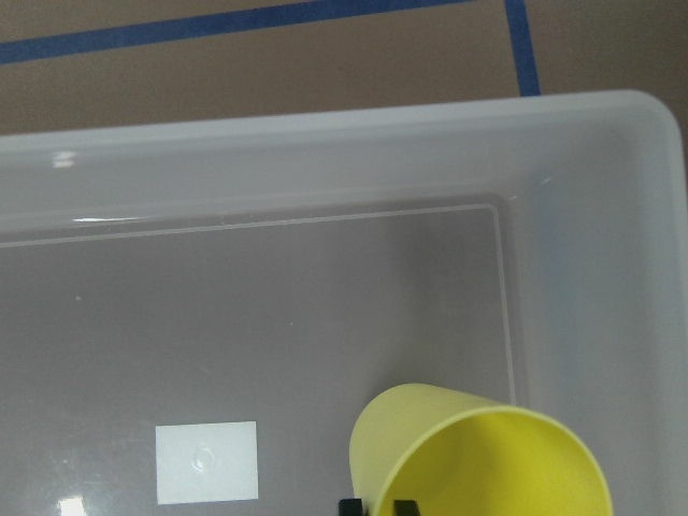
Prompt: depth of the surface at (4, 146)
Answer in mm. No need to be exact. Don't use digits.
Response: One hundred twenty-seven millimetres

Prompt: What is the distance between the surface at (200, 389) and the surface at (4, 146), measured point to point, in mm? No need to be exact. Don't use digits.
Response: One hundred thirty-five millimetres

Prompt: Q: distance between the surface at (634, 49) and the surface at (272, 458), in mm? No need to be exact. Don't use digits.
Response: Two hundred sixty millimetres

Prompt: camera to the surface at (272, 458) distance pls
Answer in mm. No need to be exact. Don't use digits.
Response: Two hundred twenty-eight millimetres

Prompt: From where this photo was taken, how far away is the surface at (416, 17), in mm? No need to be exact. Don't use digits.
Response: Two hundred thirty-seven millimetres

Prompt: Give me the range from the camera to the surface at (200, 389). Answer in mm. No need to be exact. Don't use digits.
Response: Two hundred twenty-eight millimetres

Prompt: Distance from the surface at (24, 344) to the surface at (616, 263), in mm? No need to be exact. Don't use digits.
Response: Two hundred forty-six millimetres

